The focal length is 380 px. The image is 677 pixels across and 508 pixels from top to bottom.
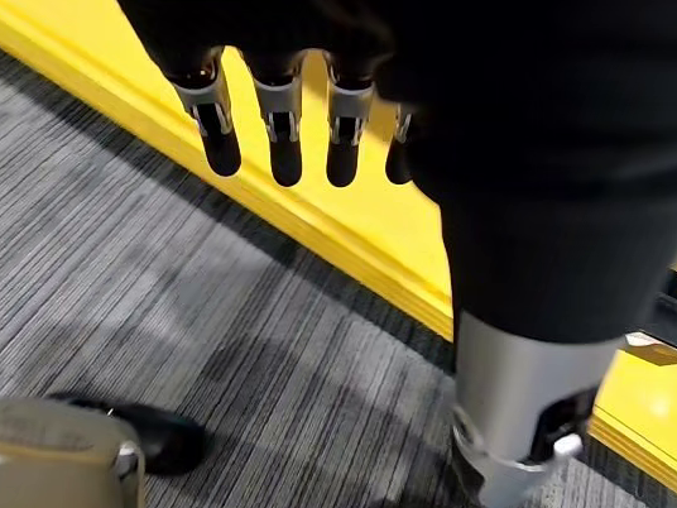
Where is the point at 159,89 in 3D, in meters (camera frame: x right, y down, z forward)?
(-0.166, -0.152, 0.360)

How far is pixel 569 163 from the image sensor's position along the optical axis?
3.13 inches

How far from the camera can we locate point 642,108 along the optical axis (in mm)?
70

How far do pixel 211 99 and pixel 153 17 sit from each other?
1.70 inches

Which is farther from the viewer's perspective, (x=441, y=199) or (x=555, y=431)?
(x=555, y=431)

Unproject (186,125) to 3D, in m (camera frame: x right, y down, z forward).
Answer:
(-0.139, -0.117, 0.354)

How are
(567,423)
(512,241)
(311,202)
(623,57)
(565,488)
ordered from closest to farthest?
(623,57) < (512,241) < (567,423) < (311,202) < (565,488)

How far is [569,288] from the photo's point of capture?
0.327 feet

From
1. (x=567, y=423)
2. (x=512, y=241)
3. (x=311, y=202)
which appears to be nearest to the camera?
(x=512, y=241)

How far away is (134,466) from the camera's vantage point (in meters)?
0.245

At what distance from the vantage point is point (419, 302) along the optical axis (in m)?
0.346

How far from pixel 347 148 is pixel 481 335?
4.09 inches

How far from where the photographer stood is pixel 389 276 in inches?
13.38

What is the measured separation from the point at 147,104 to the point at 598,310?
15.04 inches

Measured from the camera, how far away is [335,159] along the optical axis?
0.632 feet

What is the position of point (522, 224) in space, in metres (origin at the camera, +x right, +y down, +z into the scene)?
(0.043, -0.007, 0.091)

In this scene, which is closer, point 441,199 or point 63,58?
point 441,199

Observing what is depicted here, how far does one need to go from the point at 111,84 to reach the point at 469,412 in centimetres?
39.4

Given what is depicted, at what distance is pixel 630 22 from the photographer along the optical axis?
6.4cm

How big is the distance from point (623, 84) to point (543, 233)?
0.033 metres

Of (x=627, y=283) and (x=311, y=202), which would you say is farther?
(x=311, y=202)

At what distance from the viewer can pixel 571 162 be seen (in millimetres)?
79
